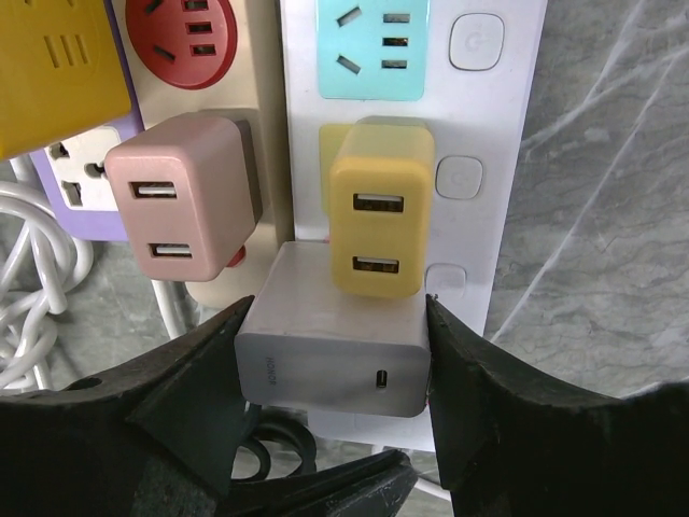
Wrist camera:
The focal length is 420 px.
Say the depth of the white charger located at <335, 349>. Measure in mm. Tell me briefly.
Around 117mm.
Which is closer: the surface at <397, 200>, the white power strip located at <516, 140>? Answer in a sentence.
That's the surface at <397, 200>.
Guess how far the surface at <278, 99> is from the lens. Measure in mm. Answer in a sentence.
I'd say 152mm.
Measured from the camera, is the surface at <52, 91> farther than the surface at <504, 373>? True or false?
True
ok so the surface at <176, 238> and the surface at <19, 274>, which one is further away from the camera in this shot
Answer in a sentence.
The surface at <19, 274> is farther.
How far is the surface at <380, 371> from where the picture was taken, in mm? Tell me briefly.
Around 119mm.
